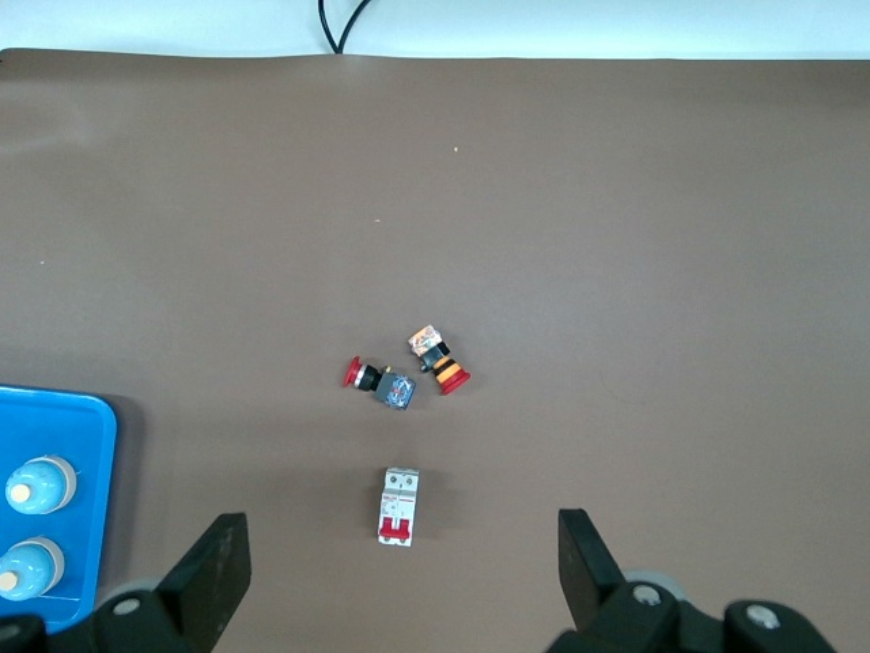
The actual length of the white breaker is close to 7.9 cm.
In reality, the white breaker is 3.4 cm wide.
